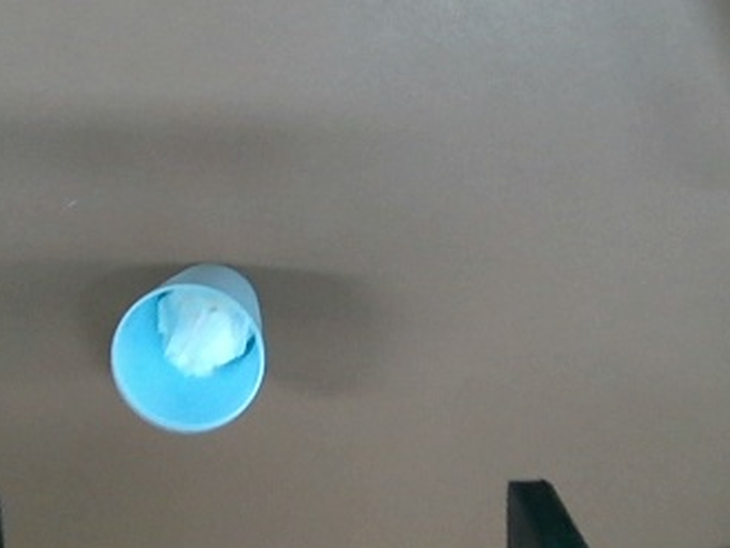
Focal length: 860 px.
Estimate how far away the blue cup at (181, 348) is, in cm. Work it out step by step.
True size ≈ 8.2 cm
Opposite edges: (112, 348), (262, 348)
Size in pixels = 262 - 112 = 150 px
Distance from the camera = focal length · true size / size in pixels = 860 · 8.2 / 150 = 47.0 cm
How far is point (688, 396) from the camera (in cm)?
50.3
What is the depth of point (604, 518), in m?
0.519
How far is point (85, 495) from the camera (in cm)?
52.8
